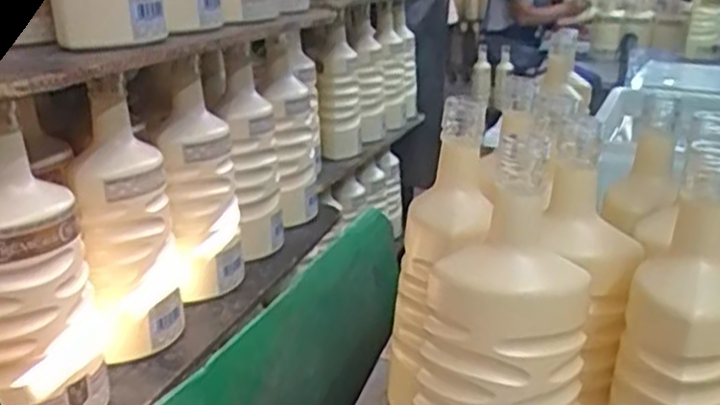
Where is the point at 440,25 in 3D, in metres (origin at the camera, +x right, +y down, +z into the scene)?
(0.132, -0.292, 1.254)

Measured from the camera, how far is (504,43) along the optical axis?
1.723 m

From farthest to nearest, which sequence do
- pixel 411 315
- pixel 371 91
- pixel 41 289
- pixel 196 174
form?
pixel 371 91 → pixel 196 174 → pixel 411 315 → pixel 41 289

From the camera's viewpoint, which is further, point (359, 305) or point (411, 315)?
point (359, 305)

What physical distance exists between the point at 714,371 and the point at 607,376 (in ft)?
0.357

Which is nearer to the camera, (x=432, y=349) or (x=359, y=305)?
(x=432, y=349)

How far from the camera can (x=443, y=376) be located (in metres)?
0.480

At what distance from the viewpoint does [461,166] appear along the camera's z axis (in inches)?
21.41

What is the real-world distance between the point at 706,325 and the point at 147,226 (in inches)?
16.58

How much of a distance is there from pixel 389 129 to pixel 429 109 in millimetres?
106

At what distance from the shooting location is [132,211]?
616mm

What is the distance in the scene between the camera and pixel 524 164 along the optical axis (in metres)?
0.449

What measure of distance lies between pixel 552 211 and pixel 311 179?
45.1cm

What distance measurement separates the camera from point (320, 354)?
0.842 m

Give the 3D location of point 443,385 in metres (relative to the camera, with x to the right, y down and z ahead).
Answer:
(0.053, 0.116, 0.483)

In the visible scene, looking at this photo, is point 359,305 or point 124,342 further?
point 359,305

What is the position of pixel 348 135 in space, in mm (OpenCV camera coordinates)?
(-17, -102, 1163)

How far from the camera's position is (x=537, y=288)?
46.3 centimetres

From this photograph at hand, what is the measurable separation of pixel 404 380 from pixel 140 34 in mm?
335

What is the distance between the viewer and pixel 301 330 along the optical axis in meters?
0.821

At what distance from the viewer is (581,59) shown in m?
1.419

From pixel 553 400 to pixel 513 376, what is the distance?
37mm

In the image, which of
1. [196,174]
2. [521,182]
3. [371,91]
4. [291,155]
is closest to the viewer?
[521,182]
